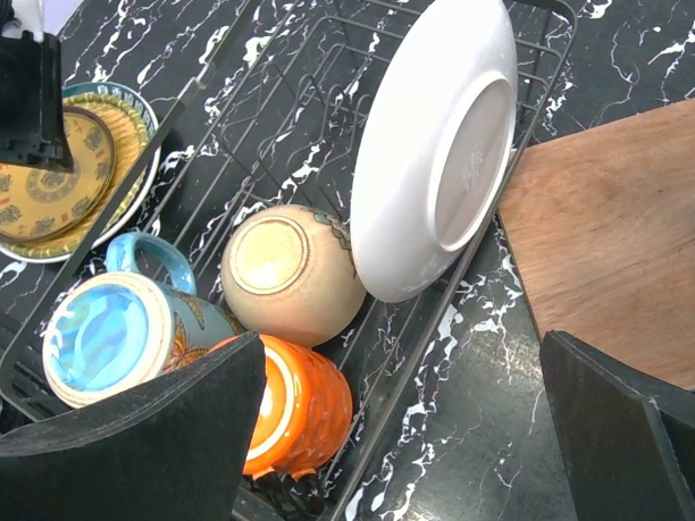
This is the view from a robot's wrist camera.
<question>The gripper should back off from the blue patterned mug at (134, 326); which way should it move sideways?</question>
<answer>right</answer>
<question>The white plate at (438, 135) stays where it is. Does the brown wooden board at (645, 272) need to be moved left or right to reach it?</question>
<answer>left</answer>
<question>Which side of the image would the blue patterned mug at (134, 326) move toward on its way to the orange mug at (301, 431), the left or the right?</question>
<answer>right</answer>
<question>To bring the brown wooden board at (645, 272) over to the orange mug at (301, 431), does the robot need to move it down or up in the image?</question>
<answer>down</answer>
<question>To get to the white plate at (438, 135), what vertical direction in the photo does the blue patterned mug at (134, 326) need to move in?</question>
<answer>up</answer>
